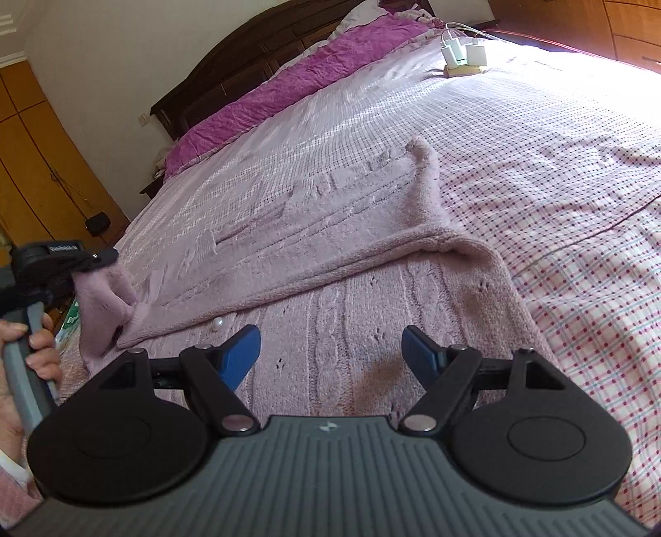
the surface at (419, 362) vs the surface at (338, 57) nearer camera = The surface at (419, 362)
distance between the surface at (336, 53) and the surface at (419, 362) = 1.69 meters
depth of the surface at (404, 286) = 0.21 meters
